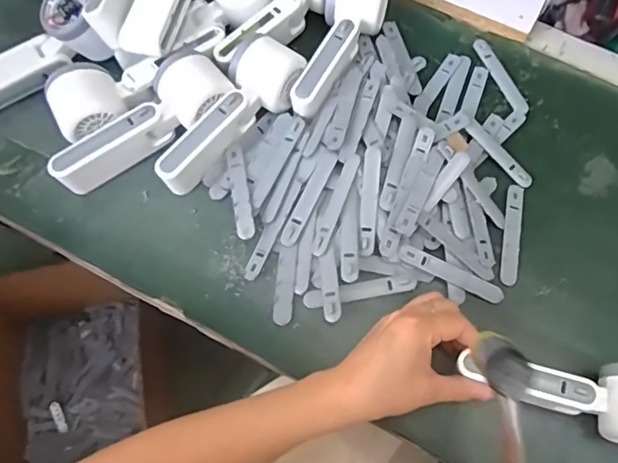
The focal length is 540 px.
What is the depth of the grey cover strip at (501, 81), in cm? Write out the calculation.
Endpoints: (476, 39), (525, 114)
Actual size ≈ 9.2 cm
Apparent size = sqrt((525 - 476)^2 + (114 - 39)^2) = 90 px
Depth = focal length * actual size / apparent size = 540 * 9.2 / 90 = 55.2 cm
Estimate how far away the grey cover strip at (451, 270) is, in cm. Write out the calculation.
Endpoints: (399, 250), (503, 297)
Actual size ≈ 9.7 cm
Apparent size = sqrt((503 - 399)^2 + (297 - 250)^2) = 114 px
Depth = focal length * actual size / apparent size = 540 * 9.7 / 114 = 45.9 cm
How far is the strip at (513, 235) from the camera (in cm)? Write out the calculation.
Endpoints: (516, 185), (507, 286)
Actual size ≈ 8.7 cm
Apparent size = sqrt((516 - 507)^2 + (286 - 185)^2) = 101 px
Depth = focal length * actual size / apparent size = 540 * 8.7 / 101 = 46.5 cm
